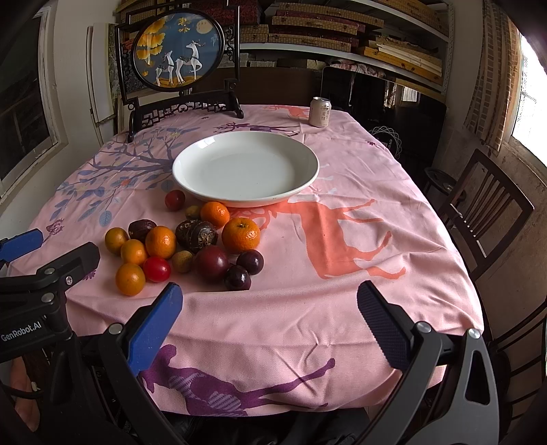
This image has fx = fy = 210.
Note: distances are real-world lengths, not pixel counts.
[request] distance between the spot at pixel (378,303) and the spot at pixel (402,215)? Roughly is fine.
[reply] Straight-line distance, the spot at pixel (378,303) to the spot at pixel (402,215): 29 cm.
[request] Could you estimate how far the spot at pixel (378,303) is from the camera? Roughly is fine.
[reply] Seen from the camera, the spot at pixel (378,303) lies at a depth of 8 cm.
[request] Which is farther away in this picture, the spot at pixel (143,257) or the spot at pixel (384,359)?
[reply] Out of the spot at pixel (143,257) and the spot at pixel (384,359), the one further from the camera is the spot at pixel (143,257).
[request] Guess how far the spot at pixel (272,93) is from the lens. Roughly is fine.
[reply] The spot at pixel (272,93) lies at roughly 115 cm from the camera.
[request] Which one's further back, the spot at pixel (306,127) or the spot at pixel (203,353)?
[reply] In terms of distance to the camera, between the spot at pixel (306,127) and the spot at pixel (203,353) the larger belongs to the spot at pixel (306,127).
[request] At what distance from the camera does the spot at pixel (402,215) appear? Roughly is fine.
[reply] From the viewpoint of this photo, the spot at pixel (402,215) is 30 cm away.
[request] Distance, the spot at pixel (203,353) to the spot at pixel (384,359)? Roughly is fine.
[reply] The direct distance between the spot at pixel (203,353) and the spot at pixel (384,359) works out to 17 cm.
